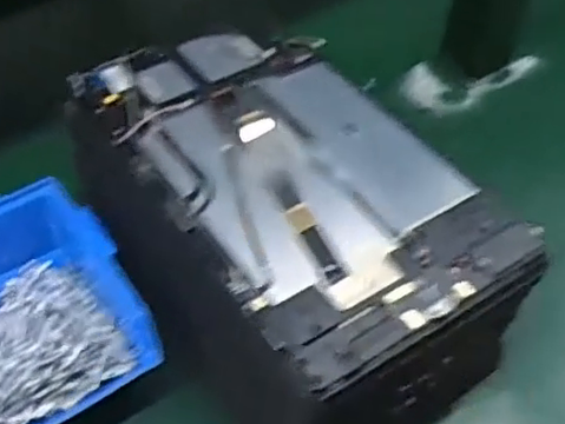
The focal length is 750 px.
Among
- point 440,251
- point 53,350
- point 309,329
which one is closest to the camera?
point 309,329

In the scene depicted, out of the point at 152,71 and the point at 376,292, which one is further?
the point at 152,71

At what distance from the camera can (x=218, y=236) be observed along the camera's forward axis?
14.66 inches

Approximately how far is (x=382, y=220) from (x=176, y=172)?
0.109m

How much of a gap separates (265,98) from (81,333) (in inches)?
6.89

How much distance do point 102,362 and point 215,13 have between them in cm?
66.1

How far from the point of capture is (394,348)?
0.344 metres

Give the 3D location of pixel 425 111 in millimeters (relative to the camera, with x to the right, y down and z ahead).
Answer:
(109, -79, 602)

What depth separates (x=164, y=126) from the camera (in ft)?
1.365

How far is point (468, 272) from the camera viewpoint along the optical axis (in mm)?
372

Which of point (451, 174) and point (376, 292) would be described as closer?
point (376, 292)

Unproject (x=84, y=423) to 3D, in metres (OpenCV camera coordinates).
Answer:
(-0.107, 0.114, 0.402)

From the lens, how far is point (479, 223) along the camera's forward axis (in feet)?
1.286

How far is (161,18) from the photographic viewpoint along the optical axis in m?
0.963

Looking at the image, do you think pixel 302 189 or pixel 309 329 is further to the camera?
pixel 302 189

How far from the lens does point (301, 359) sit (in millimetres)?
332

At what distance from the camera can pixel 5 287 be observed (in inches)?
18.37

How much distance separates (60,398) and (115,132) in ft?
0.489

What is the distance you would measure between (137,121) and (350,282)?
0.147 metres

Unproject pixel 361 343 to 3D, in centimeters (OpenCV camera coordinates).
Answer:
(3.4, 5.8, 34.2)

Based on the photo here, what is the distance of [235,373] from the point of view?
1.412 ft

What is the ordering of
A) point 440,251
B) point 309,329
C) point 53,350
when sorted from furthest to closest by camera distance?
point 53,350, point 440,251, point 309,329
